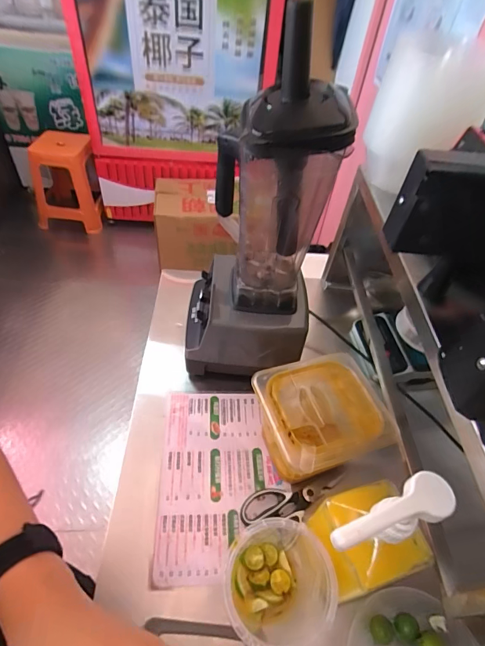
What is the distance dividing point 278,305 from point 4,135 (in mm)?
2246

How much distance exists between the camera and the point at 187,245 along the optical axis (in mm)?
1956

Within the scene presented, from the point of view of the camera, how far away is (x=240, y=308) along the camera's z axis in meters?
0.631

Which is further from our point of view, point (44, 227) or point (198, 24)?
point (44, 227)

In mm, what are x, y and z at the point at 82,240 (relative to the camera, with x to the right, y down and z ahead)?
(-959, -495, 2234)

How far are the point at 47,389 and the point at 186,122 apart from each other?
1.408 meters

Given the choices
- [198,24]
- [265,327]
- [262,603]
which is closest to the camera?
[262,603]

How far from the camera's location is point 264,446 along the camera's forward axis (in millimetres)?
646

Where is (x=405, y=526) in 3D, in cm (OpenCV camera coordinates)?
(16.5, 20.6, 38.4)

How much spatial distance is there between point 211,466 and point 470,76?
724mm

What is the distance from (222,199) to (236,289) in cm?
14.5

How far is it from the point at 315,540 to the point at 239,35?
5.837 ft

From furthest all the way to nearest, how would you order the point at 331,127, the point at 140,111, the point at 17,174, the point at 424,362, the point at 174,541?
1. the point at 17,174
2. the point at 140,111
3. the point at 424,362
4. the point at 174,541
5. the point at 331,127

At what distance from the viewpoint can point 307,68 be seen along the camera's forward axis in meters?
0.417

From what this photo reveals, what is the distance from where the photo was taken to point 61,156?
1938 mm

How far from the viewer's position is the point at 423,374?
29.23 inches

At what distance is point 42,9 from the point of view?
189.6 cm

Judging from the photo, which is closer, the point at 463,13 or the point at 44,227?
the point at 463,13

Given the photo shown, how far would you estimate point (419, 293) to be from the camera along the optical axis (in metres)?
0.503

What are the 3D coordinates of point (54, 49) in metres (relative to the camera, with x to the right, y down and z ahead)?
(-0.875, -1.277, 1.729)

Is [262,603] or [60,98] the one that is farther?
[60,98]

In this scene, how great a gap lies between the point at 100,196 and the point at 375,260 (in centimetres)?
179.9

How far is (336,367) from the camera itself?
23.07 inches
